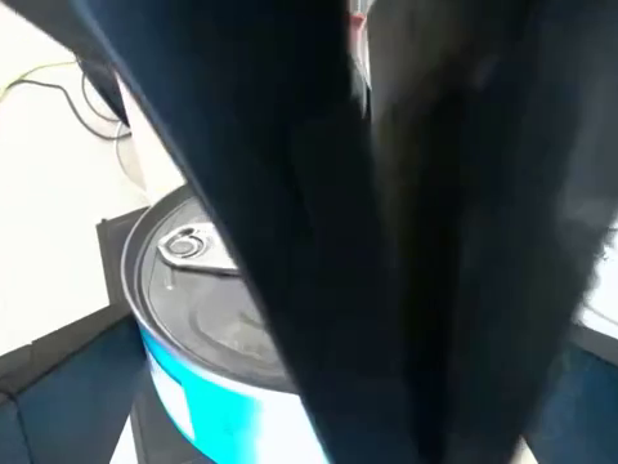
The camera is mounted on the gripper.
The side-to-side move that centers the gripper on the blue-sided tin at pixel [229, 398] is 0.019 m left.
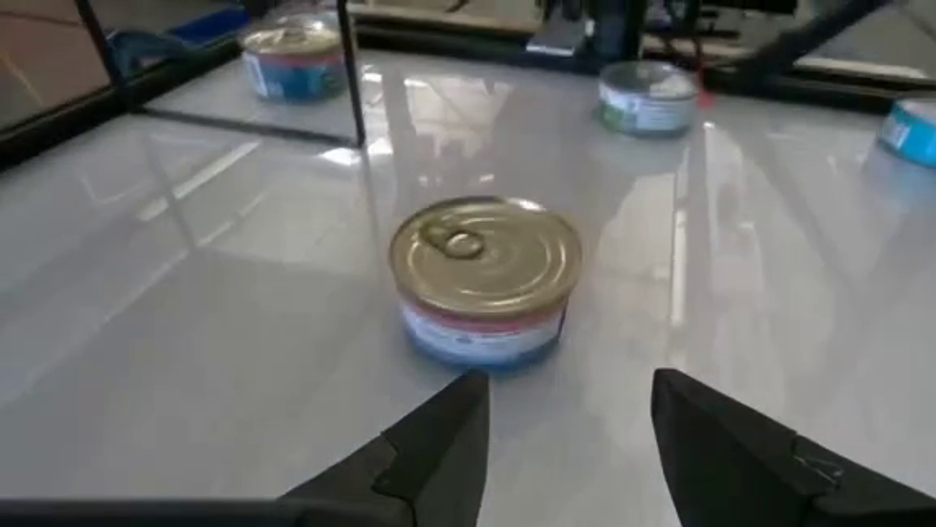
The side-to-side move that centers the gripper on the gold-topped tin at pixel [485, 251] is 0.028 m left.
